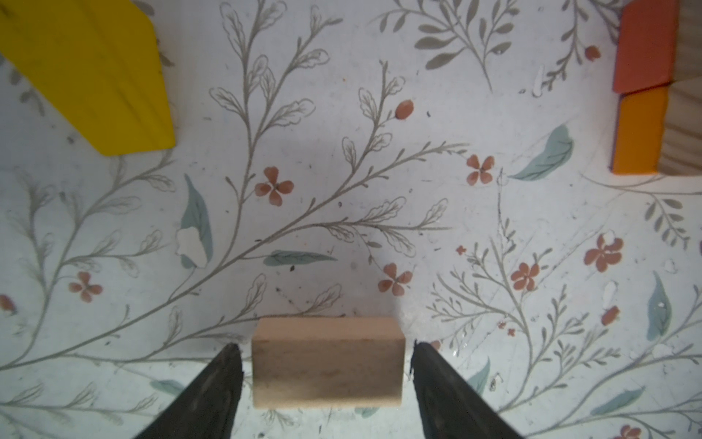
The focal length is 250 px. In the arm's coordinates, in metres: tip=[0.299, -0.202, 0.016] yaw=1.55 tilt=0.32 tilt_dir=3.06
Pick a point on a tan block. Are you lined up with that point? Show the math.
Tan block: pixel (326, 365)
Where the gripper would land: (328, 359)
Error right in the picture ≈ -0.001 m
Error up in the picture ≈ -0.001 m
Picture right, in the arm's axes = (cos(yaw), sin(yaw)) = (cos(1.55), sin(1.55)) = (0.021, 1.000)
Picture up, in the arm's axes = (-sin(yaw), cos(yaw)) = (-1.000, 0.021)
Move = error right · picture right + error up · picture up = -0.001 · (0.021, 1.000) + (-0.001) · (-1.000, 0.021) = (0.001, -0.001) m
Target = tip + move = (0.299, -0.202) + (0.001, -0.001) = (0.300, -0.203) m
Length of the move = √(0.001² + (-0.001)²) = 0.001 m
Lined up (within 0.02 m)? 0.001 < 0.02, so yes
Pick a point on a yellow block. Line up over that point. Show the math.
Yellow block: pixel (87, 72)
Where the gripper would land: (328, 359)
Error right in the picture ≈ -0.070 m
Error up in the picture ≈ 0.093 m
Picture right, in the arm's axes = (cos(yaw), sin(yaw)) = (cos(1.55), sin(1.55)) = (0.021, 1.000)
Picture up, in the arm's axes = (-sin(yaw), cos(yaw)) = (-1.000, 0.021)
Move = error right · picture right + error up · picture up = -0.070 · (0.021, 1.000) + 0.093 · (-1.000, 0.021) = (-0.094, -0.068) m
Target = tip + move = (0.299, -0.202) + (-0.094, -0.068) = (0.205, -0.270) m
Length of the move = √((-0.094)² + (-0.068)²) = 0.116 m
Lined up already (within 0.02 m)? 0.116 ≥ 0.02, so no
